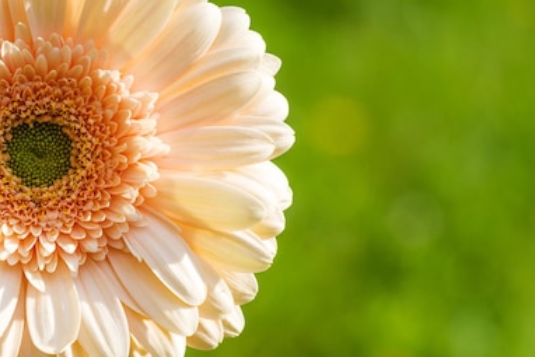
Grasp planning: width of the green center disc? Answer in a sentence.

I'd put it at 0.5 inches.

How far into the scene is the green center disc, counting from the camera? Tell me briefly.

Close to 12.8 inches.

